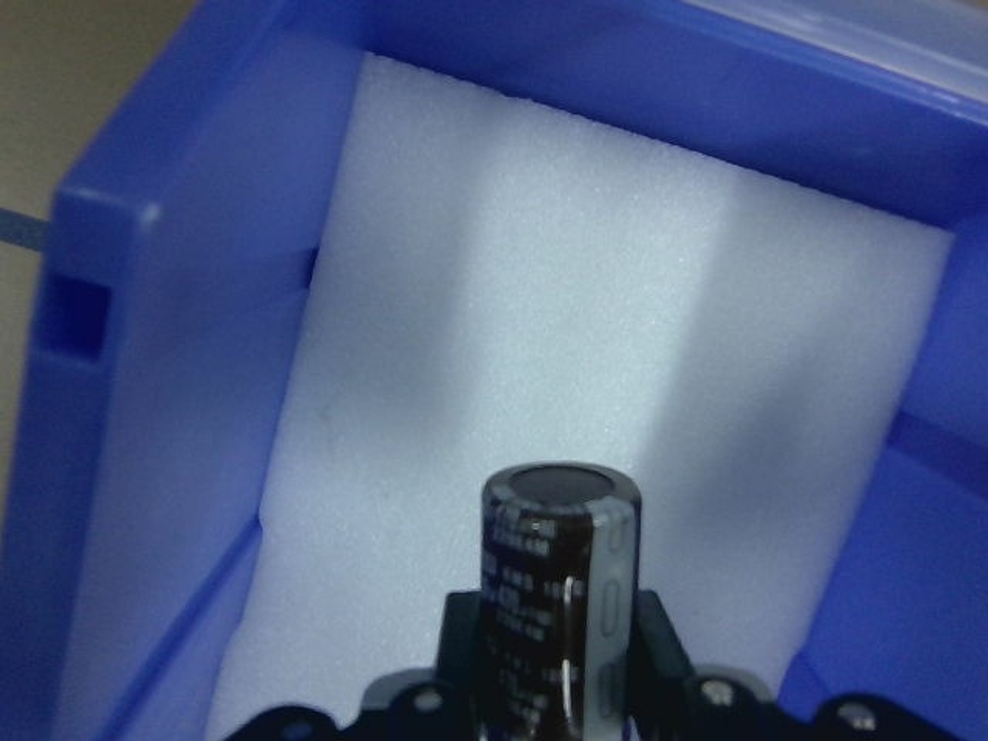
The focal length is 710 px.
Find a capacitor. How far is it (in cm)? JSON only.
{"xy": [561, 521], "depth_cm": 13.2}
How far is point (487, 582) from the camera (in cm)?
14.0
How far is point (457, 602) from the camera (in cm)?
15.3
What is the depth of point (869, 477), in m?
0.251
